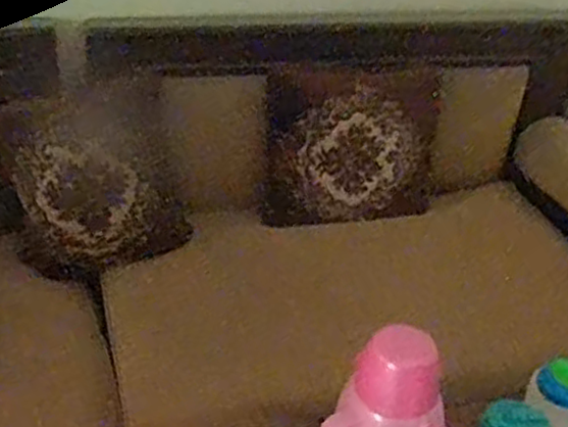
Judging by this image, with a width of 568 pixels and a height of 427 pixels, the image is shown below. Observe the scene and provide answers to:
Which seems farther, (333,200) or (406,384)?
(333,200)

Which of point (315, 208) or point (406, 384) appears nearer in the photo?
point (406, 384)

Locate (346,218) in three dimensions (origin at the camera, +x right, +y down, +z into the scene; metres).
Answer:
(0.135, 0.010, 1.596)

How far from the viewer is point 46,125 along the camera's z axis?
1413mm

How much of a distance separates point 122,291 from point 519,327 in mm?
823

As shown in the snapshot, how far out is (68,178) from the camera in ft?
4.66

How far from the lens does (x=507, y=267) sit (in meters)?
1.54

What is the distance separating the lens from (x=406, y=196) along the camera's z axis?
1604mm

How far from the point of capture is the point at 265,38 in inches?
61.61

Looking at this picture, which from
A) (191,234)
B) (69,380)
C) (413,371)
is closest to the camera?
(413,371)

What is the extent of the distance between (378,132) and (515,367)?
1.886 feet

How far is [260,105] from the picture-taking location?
5.228 feet

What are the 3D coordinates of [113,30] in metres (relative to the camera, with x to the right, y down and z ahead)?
(-0.353, -0.380, 1.515)

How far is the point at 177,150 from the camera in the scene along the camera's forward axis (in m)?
1.56

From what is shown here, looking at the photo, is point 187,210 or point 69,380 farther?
point 187,210

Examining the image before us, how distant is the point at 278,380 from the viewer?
1531 millimetres

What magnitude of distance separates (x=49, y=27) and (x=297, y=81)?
517mm

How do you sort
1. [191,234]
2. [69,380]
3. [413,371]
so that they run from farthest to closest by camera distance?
[191,234] > [69,380] > [413,371]

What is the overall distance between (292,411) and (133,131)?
2.187ft

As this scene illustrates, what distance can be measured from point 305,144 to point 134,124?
36.2 cm

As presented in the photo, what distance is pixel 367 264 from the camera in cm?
160.6

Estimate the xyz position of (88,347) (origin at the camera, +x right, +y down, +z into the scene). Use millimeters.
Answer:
(-380, 260, 1419)

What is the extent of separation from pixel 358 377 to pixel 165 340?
29.10 inches
